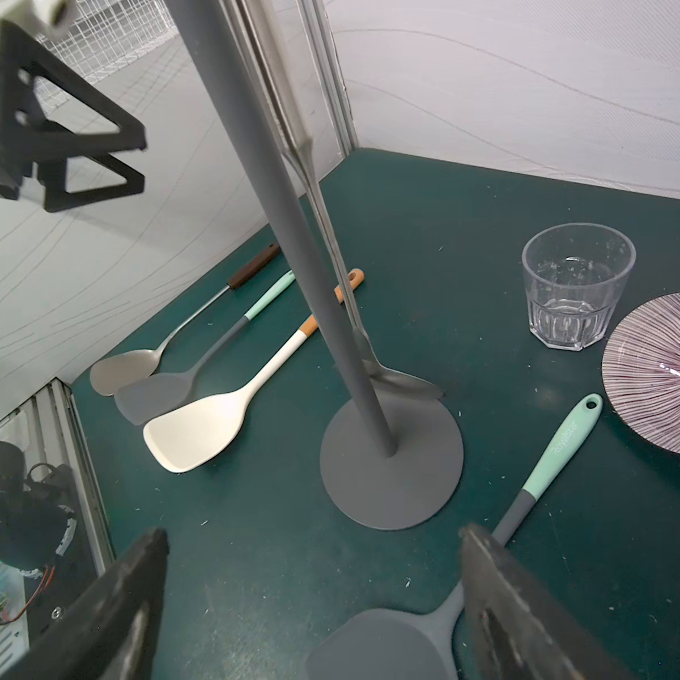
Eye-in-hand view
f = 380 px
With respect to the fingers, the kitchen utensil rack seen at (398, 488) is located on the right.
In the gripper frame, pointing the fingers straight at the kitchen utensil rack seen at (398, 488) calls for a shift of 8.1 cm right and 19.2 cm down.
